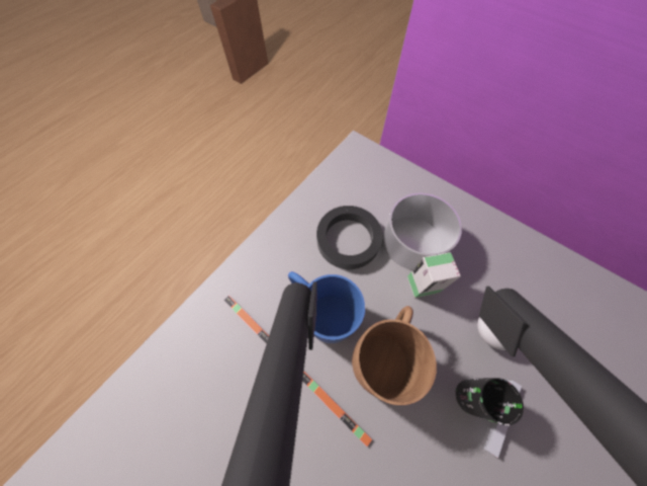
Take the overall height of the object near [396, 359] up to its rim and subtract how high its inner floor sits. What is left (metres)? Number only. 0.096
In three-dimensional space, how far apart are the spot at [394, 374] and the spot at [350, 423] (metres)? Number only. 0.085
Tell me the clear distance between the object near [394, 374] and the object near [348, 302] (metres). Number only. 0.010
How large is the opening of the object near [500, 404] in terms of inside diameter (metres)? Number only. 0.044
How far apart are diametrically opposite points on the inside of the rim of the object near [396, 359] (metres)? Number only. 0.080
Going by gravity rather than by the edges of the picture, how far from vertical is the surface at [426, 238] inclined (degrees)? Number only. 90
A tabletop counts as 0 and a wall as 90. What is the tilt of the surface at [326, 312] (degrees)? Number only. 0
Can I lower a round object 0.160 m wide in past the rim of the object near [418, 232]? no
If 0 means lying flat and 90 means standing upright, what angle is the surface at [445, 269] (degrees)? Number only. 0
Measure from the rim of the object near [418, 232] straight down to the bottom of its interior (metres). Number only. 0.064
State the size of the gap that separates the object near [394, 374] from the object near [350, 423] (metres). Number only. 0.038
